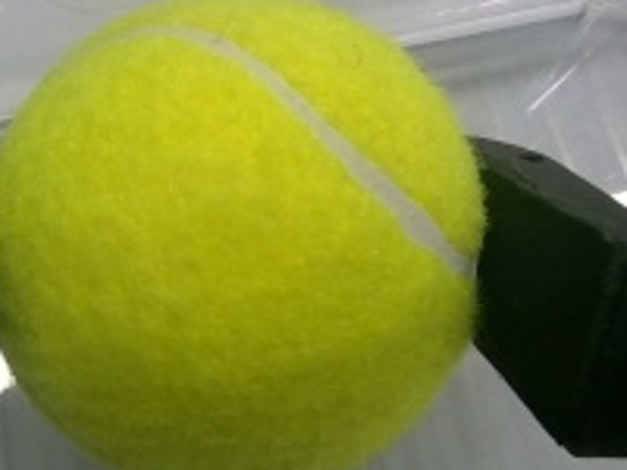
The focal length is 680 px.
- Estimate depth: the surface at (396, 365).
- approx. 88 mm
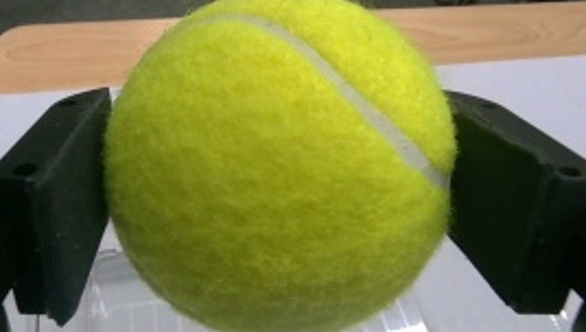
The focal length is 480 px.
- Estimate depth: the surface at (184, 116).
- approx. 80 mm
